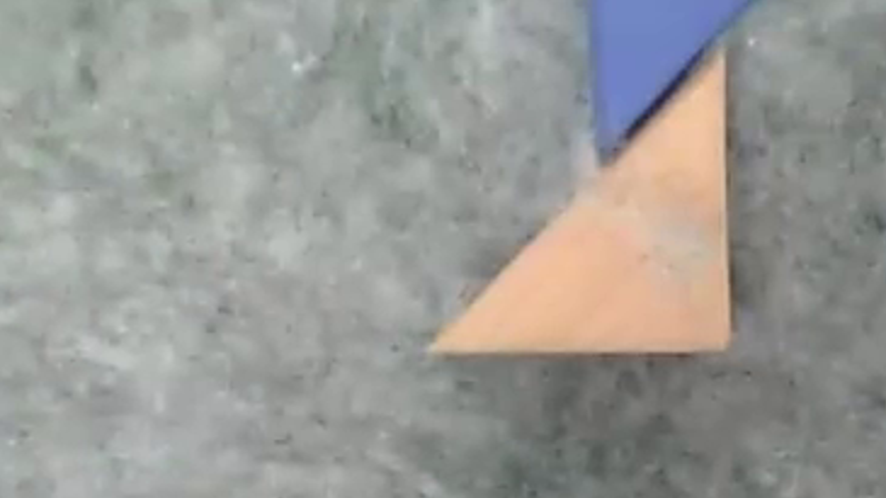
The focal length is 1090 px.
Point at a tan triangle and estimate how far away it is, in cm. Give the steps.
Position in the image: (627, 266)
Edges: (573, 197), (727, 345)
Size in the image = √((727 − 573)² + (345 − 197)²) = 214 px
Physical size ≈ 2.5 cm
Depth = focal length × physical size / size in the image = 1090 × 2.5 / 214 = 12.7 cm
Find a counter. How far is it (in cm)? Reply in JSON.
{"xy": [95, 183], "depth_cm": 12.7}
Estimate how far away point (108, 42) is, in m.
0.126
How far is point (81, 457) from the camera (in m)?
0.129
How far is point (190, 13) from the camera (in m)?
0.127
